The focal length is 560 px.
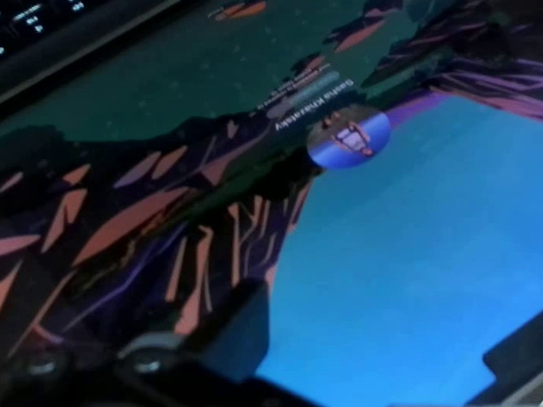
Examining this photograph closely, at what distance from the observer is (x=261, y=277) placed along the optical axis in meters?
0.180

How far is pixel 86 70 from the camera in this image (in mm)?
272

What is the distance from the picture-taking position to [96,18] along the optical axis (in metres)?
0.260

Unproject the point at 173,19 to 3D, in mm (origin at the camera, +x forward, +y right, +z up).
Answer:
(277, -47, 89)

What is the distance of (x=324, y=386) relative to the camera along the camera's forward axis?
0.155 m

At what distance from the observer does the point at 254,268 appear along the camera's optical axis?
0.184 meters

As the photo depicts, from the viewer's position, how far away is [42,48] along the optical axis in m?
0.258

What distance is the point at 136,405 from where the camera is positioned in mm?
105

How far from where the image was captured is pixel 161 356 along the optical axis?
11.3cm

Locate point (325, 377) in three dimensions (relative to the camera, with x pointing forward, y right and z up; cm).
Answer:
(15.6, 1.5, -4.9)

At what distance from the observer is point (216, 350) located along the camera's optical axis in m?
0.112
